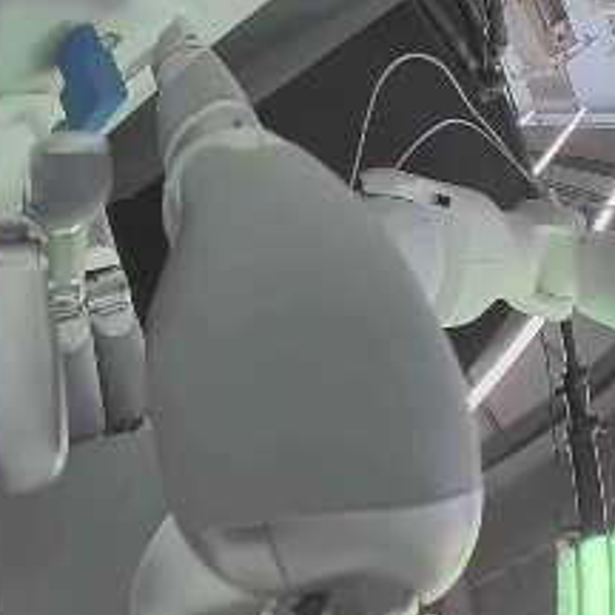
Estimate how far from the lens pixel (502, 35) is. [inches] 22.6 inches
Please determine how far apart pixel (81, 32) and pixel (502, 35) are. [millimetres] 700 millimetres
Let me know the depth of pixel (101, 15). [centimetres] 9.6 centimetres
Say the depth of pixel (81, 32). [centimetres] 9.2 centimetres
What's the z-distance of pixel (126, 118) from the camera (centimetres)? 23.6 centimetres
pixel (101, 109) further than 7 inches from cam no
